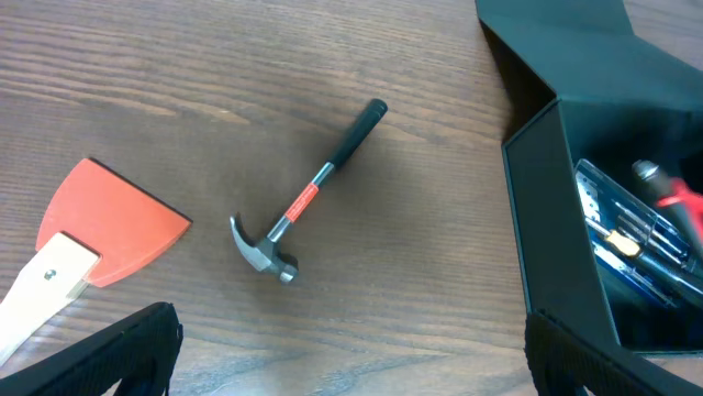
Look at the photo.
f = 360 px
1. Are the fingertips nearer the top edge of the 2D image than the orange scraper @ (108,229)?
No
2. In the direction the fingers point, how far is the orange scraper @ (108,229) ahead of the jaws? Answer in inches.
~5.8 inches
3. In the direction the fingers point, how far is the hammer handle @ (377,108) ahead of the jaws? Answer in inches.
~10.2 inches
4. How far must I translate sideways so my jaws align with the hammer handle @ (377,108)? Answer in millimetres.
Right 21 millimetres
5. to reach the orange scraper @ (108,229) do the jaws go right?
No
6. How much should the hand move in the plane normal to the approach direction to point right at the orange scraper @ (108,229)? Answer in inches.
Left 7.0 inches, then down 2.4 inches
